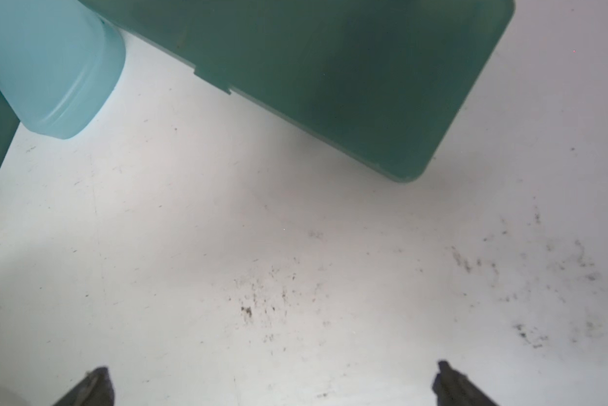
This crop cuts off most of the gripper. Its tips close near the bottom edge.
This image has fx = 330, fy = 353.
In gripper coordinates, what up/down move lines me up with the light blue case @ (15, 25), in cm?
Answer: Go 8.7 centimetres up.
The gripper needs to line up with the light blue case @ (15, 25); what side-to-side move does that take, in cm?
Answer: Maybe 15.2 centimetres left.
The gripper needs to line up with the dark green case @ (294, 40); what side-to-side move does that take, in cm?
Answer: Maybe 1.0 centimetres right.
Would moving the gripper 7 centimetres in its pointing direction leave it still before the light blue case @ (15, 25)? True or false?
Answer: True
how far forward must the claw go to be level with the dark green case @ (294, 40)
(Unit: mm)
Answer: 84 millimetres along the approach axis.
